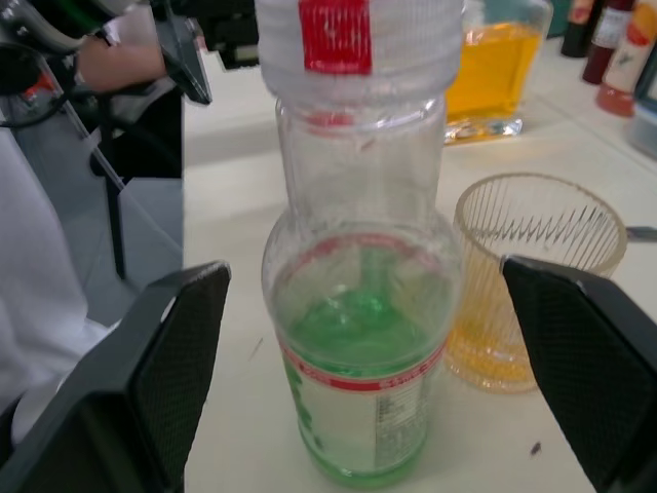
Could you estimate how far pixel (615, 225) is from the camera? Tell me briefly.
Answer:
Depth: 0.164 m.
What is the range offset of pixel (31, 186) behind pixel (183, 341)? Tell me briefly.
Answer:
0.619 m, approximately.
Which would the camera see as farther away: pixel (615, 33) or pixel (399, 460)? Tell me briefly.
Answer:
Looks like pixel (615, 33).
Tell which is farther away: pixel (617, 351) or pixel (468, 339). Answer in a sentence.
Answer:
I'd go with pixel (468, 339).
Estimate how far pixel (31, 186) lies from pixel (399, 460) in the physical scene. Tell me briefly.
Answer:
About 0.779 m.
